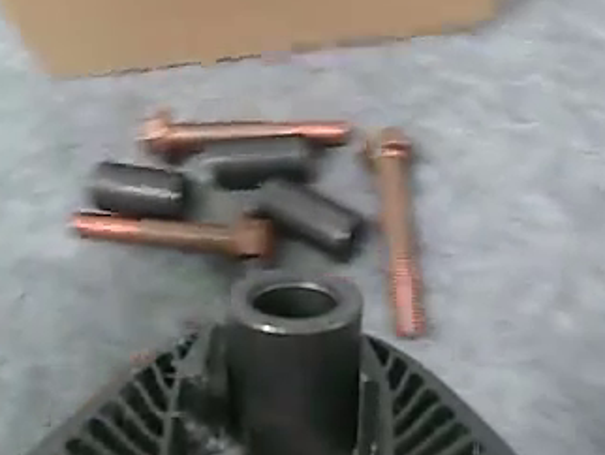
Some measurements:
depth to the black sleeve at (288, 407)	4.7 in
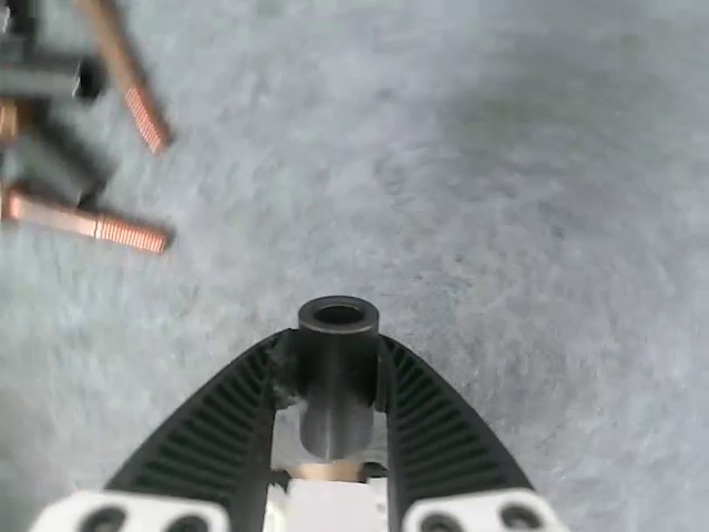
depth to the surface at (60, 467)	10.2 in
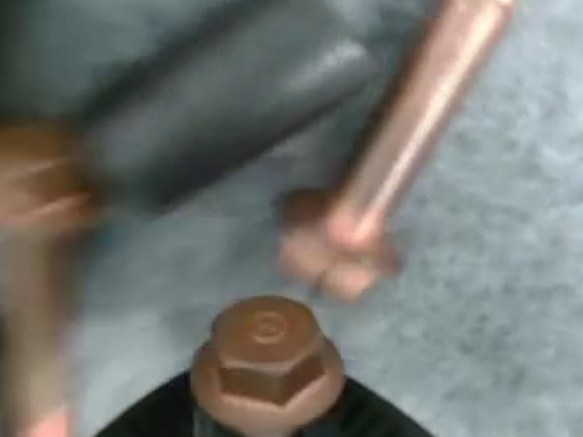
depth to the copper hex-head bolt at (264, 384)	4.1 in
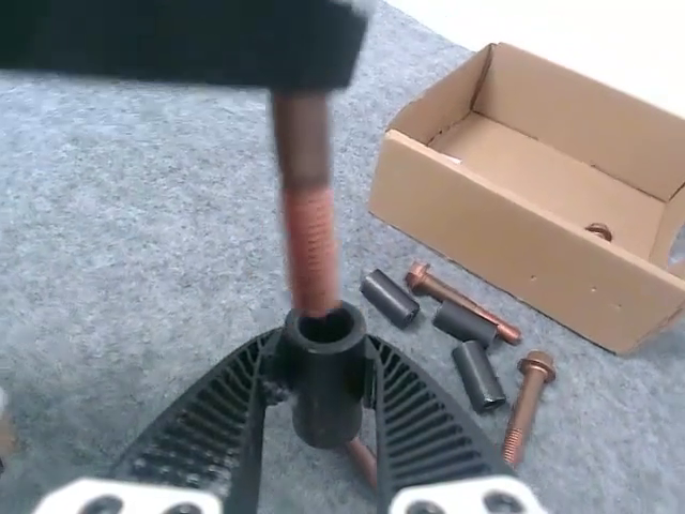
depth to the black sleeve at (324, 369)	4.5 in
